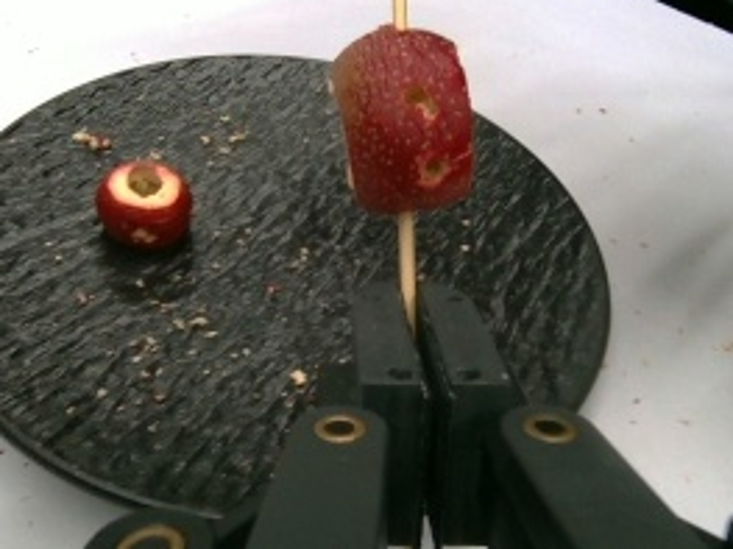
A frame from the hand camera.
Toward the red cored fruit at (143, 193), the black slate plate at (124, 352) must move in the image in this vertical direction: up.
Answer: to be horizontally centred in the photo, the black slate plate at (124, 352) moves right.
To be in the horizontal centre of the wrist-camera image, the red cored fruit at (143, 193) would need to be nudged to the right.
